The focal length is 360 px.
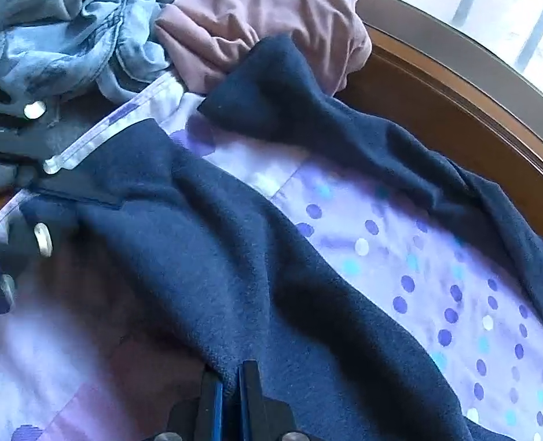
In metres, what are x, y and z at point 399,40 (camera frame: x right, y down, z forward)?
(0.160, -0.223, 0.375)

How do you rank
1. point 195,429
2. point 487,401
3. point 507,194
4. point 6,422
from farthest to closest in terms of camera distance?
point 507,194 → point 487,401 → point 6,422 → point 195,429

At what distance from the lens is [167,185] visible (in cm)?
17.7

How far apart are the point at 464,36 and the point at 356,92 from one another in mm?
352

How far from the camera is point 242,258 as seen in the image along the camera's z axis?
0.154 metres

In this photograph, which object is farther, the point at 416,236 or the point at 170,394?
the point at 416,236

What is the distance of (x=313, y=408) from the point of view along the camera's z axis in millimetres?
131

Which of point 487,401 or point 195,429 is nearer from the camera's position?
point 195,429

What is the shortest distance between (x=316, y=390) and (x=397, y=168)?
0.160 meters

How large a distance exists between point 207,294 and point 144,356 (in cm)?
4.2

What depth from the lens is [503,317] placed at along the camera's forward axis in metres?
0.199

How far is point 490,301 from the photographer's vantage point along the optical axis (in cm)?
20.2

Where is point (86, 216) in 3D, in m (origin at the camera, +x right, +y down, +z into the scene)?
(-0.086, -0.004, 0.151)

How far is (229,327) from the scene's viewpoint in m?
0.127

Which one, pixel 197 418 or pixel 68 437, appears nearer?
pixel 197 418

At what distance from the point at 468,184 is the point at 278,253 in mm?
165

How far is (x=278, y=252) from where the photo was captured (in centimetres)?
16.8

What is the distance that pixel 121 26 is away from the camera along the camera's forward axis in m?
0.192

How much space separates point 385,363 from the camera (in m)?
0.141

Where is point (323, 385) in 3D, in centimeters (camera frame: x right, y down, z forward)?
(2.4, 7.0, 14.0)

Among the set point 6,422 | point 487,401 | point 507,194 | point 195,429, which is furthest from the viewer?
point 507,194

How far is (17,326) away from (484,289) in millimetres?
278

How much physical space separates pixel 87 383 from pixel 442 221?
235mm
